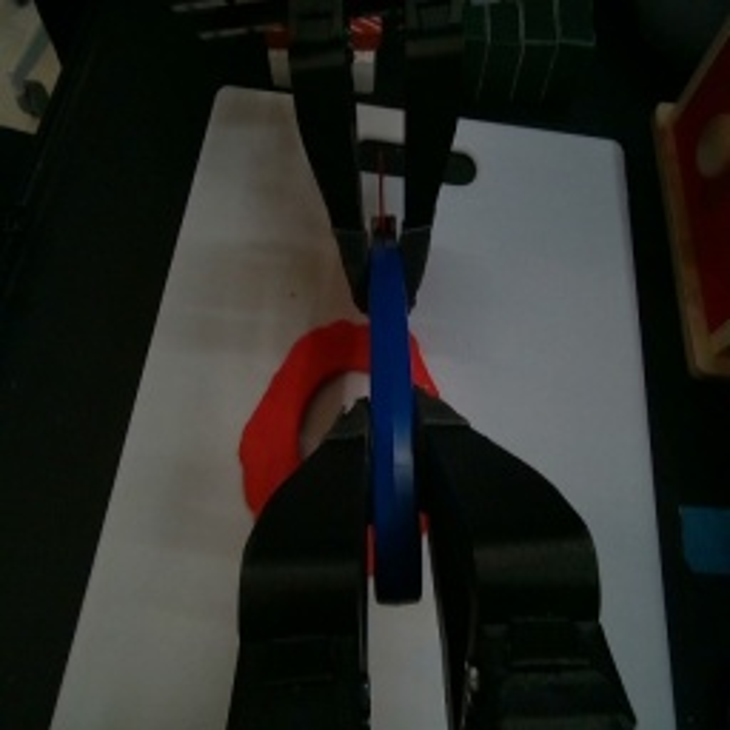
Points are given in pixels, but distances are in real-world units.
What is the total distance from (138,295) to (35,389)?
0.213 ft

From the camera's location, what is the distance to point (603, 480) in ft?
0.75

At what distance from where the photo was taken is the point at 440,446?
10.3 centimetres

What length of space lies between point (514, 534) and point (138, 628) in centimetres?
19.9

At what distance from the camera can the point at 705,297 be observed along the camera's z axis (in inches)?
9.96

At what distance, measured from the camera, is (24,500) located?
0.22 m

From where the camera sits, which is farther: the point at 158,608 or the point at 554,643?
the point at 158,608

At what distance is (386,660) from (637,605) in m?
0.12

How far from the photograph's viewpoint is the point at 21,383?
24.3 centimetres

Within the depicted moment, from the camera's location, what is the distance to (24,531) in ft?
0.72

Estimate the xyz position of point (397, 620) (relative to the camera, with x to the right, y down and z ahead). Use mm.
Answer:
(14, 90, 208)

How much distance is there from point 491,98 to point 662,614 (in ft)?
0.83

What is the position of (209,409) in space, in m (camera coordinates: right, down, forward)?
(-0.085, 0.019, 0.240)

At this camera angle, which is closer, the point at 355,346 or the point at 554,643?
the point at 554,643

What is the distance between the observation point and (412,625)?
207 millimetres

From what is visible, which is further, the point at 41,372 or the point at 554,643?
the point at 41,372

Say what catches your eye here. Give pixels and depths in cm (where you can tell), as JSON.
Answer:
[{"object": "dough", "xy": [297, 409], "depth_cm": 23.3}, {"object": "handle", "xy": [392, 403]}]

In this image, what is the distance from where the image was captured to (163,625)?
8.16 inches
